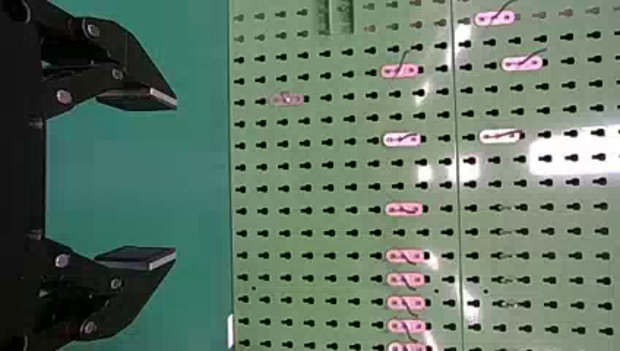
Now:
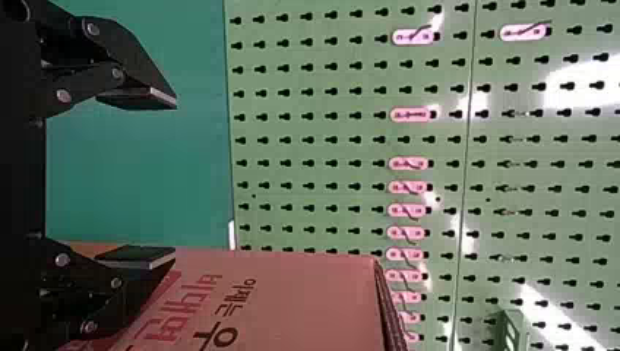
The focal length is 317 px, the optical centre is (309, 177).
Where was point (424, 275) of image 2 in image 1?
out of view
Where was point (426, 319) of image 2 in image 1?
out of view
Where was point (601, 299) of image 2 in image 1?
out of view
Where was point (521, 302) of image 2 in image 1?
out of view
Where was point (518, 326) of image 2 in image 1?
out of view
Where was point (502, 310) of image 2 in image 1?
out of view
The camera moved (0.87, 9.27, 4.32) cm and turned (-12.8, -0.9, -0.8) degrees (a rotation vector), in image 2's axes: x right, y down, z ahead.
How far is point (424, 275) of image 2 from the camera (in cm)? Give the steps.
Same point in image 1: out of view, so can't triangulate
Depth ≈ 69.9 cm
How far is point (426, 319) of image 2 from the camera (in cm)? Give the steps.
Same point in image 1: out of view, so can't triangulate
Depth ≈ 71.1 cm
